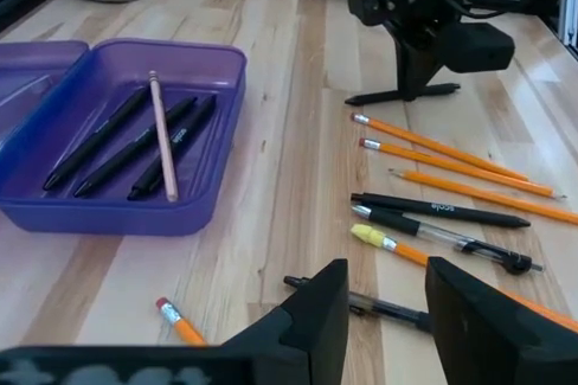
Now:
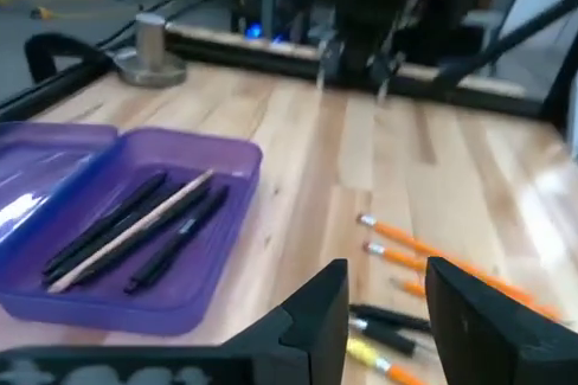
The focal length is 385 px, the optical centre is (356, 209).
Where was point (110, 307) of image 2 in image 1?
[120, 208]
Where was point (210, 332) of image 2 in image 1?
[220, 229]
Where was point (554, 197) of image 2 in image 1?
[546, 85]
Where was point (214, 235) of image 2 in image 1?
[209, 142]
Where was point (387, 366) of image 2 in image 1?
[394, 245]
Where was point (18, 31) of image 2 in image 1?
out of view
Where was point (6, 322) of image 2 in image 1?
[20, 236]
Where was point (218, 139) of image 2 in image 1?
[197, 45]
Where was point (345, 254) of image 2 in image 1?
[342, 151]
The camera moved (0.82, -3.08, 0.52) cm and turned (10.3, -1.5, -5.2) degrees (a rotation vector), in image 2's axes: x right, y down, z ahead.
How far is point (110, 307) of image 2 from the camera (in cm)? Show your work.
Same point in image 1: (120, 208)
Lens distortion: small
Corrected for the turn = (120, 208) rotated by (-10.3, 1.5, 5.2) degrees = (129, 256)
Shift in y = 256 - 307 = -51 px
Pixels from centre = 256 - 209 = 47 px
Depth = (focal length * move down - pixels from centre * move ahead) / shift = (385 * (-3.08) - 47 * 0.52) / (-51) = (-1185.8 - 24.44) / (-51) = -1210.24 / (-51) = 23.7 cm
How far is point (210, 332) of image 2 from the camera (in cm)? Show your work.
Same point in image 1: (220, 229)
Lens distortion: small
Corrected for the turn = (220, 229) rotated by (-10.3, 1.5, 5.2) degrees = (224, 287)
Shift in y = 287 - 332 = -45 px
Pixels from centre = 287 - 209 = 78 px
Depth = (focal length * move down - pixels from centre * move ahead) / shift = (385 * (-3.08) - 78 * 0.52) / (-45) = (-1185.8 - 40.56) / (-45) = -1226.36 / (-45) = 27.3 cm
